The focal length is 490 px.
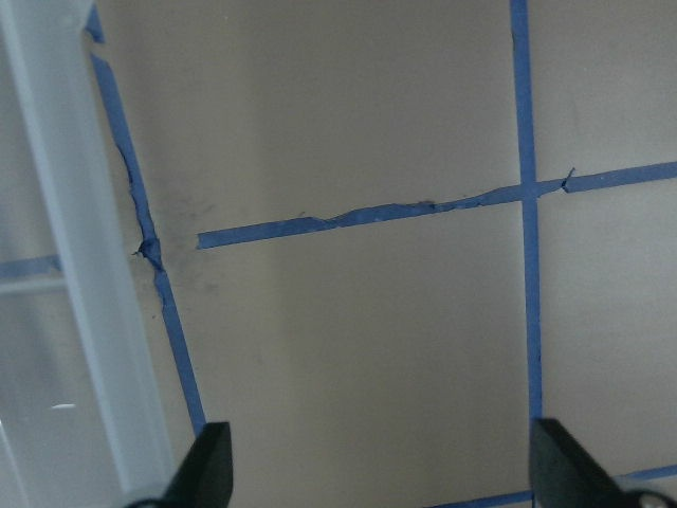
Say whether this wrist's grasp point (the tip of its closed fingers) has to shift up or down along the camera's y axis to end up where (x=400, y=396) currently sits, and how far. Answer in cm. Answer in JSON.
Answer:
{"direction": "down", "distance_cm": 4.3}

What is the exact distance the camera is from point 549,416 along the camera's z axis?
36.6 cm

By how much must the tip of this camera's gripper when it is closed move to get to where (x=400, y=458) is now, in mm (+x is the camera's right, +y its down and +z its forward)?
(30, 94, 202)

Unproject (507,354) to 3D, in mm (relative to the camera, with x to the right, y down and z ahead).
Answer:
(113, 72, 341)

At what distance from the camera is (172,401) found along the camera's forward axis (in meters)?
0.34

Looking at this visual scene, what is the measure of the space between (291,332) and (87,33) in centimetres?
21.3

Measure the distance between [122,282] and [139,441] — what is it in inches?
4.71

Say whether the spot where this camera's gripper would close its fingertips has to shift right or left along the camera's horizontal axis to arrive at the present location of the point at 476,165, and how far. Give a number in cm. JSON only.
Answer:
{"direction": "right", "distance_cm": 7.0}

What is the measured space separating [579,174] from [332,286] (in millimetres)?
171

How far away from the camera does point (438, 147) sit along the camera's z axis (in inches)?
11.72

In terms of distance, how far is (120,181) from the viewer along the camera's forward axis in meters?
0.29

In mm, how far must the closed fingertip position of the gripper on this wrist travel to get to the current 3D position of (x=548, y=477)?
52

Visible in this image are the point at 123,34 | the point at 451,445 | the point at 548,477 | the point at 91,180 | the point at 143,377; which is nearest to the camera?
the point at 548,477

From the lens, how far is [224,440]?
0.449 feet

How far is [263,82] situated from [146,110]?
7.0cm

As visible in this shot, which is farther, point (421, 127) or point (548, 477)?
point (421, 127)

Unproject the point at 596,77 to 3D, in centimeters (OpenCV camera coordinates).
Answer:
(15.0, -10.3, 29.1)

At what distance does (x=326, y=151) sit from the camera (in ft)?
0.97

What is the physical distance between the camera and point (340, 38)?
0.908ft

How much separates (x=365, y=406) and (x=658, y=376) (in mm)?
215

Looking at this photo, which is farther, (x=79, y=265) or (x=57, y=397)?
(x=57, y=397)

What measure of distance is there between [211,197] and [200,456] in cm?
19.9

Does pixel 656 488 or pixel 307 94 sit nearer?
pixel 307 94

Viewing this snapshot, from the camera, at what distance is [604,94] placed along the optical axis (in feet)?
0.97

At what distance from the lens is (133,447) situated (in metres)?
0.34

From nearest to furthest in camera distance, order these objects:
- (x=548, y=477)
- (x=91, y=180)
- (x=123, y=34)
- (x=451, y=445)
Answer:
(x=548, y=477) < (x=123, y=34) < (x=91, y=180) < (x=451, y=445)

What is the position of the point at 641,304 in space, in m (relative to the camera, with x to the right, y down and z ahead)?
(0.205, 0.037, 0.337)
